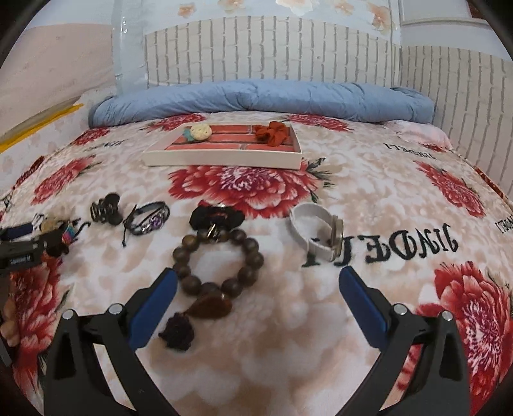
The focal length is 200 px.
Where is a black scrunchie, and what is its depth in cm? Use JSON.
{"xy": [216, 216], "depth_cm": 21.9}
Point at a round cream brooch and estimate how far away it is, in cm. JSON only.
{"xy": [200, 132], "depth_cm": 46.6}
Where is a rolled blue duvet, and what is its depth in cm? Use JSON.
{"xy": [256, 96], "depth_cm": 78.4}
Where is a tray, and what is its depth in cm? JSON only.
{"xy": [221, 157], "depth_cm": 35.8}
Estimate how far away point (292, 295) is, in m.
0.165
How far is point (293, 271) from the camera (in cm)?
19.0
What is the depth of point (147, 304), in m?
0.071
